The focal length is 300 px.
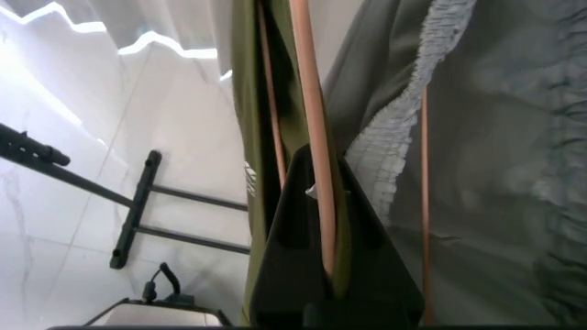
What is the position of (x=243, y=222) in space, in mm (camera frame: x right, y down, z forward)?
(-170, 201, 1061)

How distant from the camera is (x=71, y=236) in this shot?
97.7 cm

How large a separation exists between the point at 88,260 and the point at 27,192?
0.32 meters

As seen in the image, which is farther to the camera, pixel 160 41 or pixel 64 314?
pixel 160 41

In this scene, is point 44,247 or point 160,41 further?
point 160,41

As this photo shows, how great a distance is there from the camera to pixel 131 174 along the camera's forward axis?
1.06 metres

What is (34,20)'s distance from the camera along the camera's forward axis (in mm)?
1164

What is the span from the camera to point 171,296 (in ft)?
3.08

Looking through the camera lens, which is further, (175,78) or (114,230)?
(175,78)

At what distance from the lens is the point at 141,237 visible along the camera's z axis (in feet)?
3.30

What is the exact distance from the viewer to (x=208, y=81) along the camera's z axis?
119.6cm

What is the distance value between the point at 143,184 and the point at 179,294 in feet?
1.28

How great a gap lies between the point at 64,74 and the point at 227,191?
30.56 inches

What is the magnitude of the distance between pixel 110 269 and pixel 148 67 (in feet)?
2.52

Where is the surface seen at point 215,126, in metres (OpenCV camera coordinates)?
(-0.292, -0.155, 1.152)

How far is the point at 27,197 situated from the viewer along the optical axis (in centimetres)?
99.2

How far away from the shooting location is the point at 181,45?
3.919 feet

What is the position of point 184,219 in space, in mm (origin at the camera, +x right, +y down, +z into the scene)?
(-374, 189, 1042)

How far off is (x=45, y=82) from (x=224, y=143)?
711 millimetres

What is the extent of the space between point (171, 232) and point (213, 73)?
64.0cm

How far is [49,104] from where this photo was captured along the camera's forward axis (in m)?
1.08
